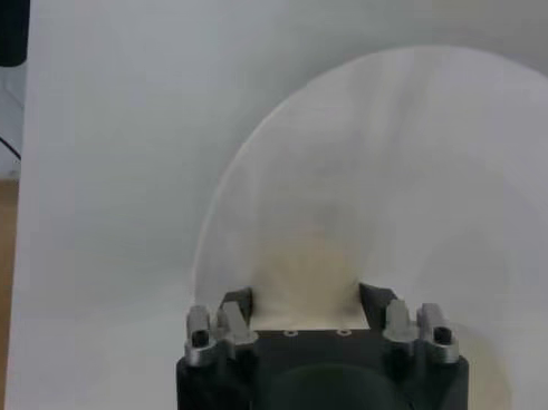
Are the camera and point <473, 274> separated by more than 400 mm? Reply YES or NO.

NO.

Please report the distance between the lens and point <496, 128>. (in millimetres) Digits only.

239

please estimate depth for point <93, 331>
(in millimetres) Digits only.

239

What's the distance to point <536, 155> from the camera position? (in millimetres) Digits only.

242

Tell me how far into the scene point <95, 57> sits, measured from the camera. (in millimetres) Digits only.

234

